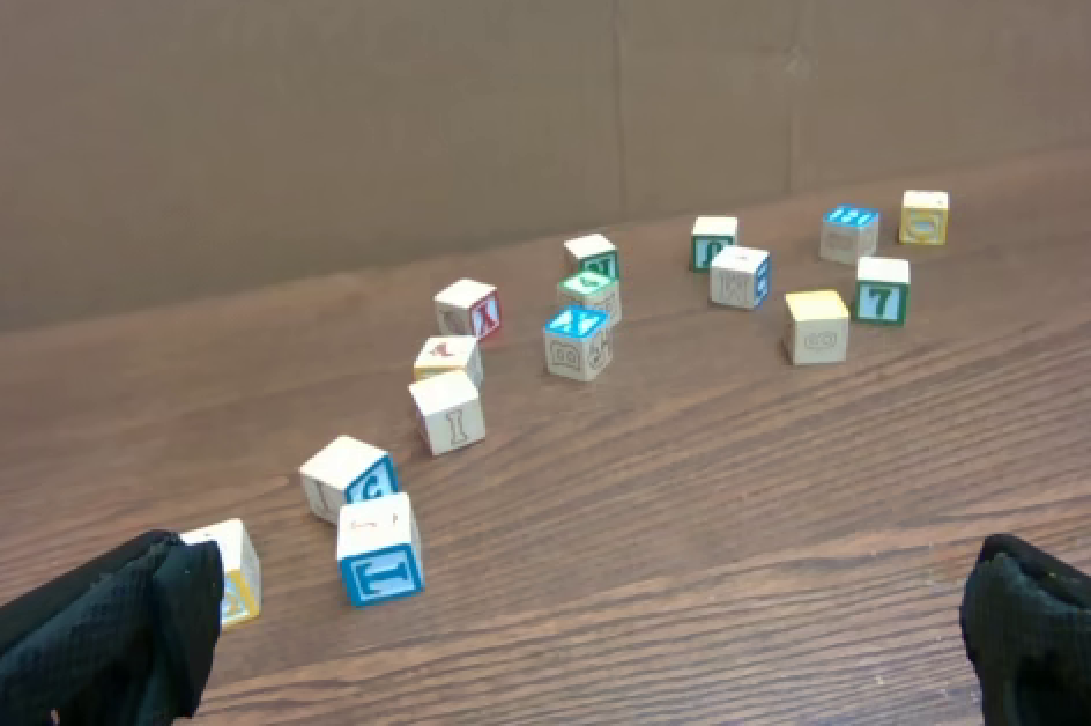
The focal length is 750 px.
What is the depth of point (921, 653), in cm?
26.6
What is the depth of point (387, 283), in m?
0.589
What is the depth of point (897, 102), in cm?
64.8
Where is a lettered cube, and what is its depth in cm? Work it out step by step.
Location: (382, 574)
Endpoints: (368, 503), (389, 600)
Apparent size = √((389 − 368)² + (600 − 503)²) = 99 px
Actual size ≈ 4.1 cm
Distance from the camera = focal length × actual size / apparent size = 750 × 4.1 / 99 = 31.1 cm
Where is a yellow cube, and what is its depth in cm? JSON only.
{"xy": [925, 204], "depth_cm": 54.0}
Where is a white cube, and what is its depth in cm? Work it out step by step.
Location: (449, 403)
Endpoints: (437, 375), (461, 447)
Apparent size = √((461 − 437)² + (447 − 375)²) = 76 px
Actual size ≈ 4.0 cm
Distance from the camera = focal length × actual size / apparent size = 750 × 4.0 / 76 = 39.5 cm
